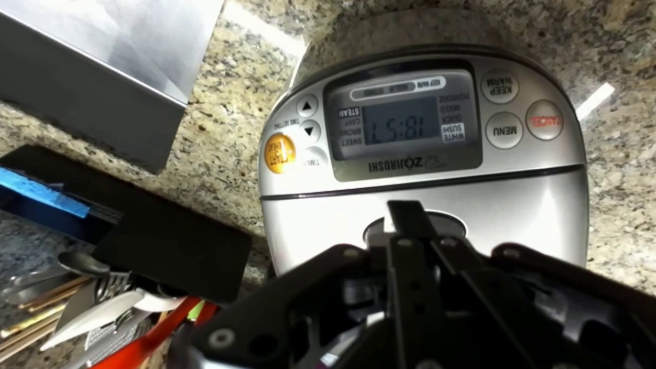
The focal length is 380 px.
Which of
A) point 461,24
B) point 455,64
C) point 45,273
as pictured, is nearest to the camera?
point 455,64

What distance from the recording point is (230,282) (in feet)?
1.48

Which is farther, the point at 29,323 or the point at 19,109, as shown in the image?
the point at 19,109

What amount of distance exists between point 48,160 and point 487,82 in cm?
49.2

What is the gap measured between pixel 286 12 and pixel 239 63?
2.78 inches

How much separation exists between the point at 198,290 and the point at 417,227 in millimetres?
345

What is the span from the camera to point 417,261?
0.11 metres

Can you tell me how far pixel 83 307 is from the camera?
356 millimetres

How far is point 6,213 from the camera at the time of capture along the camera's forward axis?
48.6cm

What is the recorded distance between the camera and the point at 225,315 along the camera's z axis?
0.09m

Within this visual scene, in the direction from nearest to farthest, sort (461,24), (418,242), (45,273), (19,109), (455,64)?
1. (418,242)
2. (455,64)
3. (461,24)
4. (45,273)
5. (19,109)

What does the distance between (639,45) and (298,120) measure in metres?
0.32

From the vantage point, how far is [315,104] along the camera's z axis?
226mm

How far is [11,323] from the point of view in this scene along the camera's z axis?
1.355 ft

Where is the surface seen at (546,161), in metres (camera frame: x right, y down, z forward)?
(0.119, -0.013, 0.209)

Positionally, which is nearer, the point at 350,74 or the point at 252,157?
the point at 350,74

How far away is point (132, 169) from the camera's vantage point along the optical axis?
0.48 m

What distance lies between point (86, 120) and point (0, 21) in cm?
11.9

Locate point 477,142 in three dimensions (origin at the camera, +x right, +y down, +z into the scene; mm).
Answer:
(82, -23, 210)

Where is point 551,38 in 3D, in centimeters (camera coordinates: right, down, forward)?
(20.0, -13.1, 34.2)

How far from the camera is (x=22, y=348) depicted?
1.297 feet

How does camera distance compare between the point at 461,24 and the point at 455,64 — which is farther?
the point at 461,24

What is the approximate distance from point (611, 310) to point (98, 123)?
50.3 centimetres
